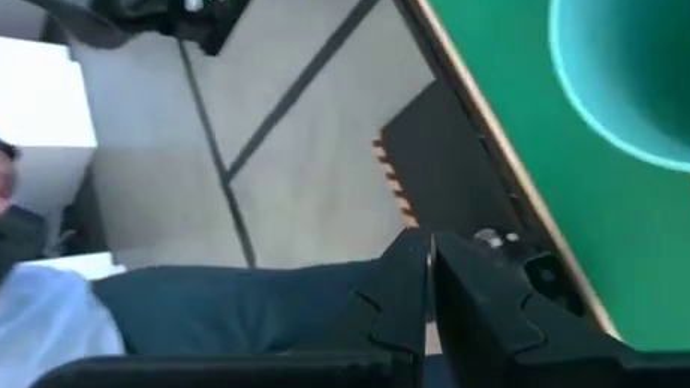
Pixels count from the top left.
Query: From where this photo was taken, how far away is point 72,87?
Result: about 13.2 ft
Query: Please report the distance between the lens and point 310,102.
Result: about 6.3 ft
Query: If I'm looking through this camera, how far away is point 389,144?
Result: about 5.1 ft
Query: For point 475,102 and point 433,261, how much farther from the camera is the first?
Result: about 0.8 ft
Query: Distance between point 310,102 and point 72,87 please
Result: about 9.7 ft
